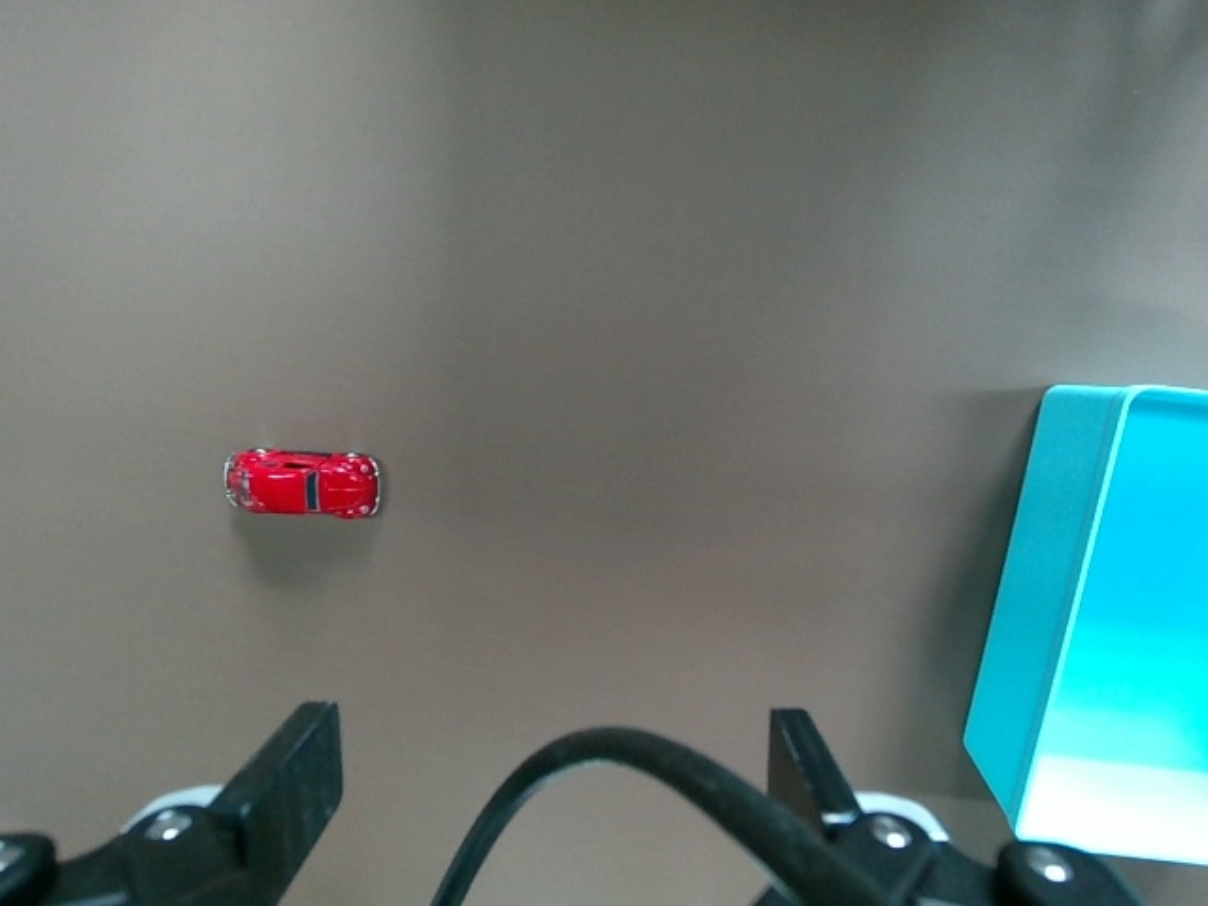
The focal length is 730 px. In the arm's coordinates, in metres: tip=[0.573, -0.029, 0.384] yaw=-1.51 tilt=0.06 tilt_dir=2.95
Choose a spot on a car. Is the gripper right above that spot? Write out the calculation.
Car: at (291, 482)
Where the gripper would land: (560, 722)
Offset right in the picture ~ -0.197 m
Offset up in the picture ~ -0.009 m (measured parallel to the ground, though from here the point appears above the landing spot)
Picture right, in the arm's axes = (cos(yaw), sin(yaw)) = (cos(-1.51), sin(-1.51)) = (0.061, -0.998)
Picture up, in the arm's axes = (-sin(yaw), cos(yaw)) = (0.998, 0.061)
Move = offset right * picture right + offset up * picture up = -0.197 * (0.061, -0.998) + (-0.009) * (0.998, 0.061) = (-0.021, 0.196) m
Goal = tip + move = (0.573, -0.029) + (-0.021, 0.196) = (0.552, 0.167) m
Distance to move = sqrt((-0.021)**2 + 0.196**2) = 0.197 m
Lined up (within 0.02 m)? 0.197 >= 0.02, so no
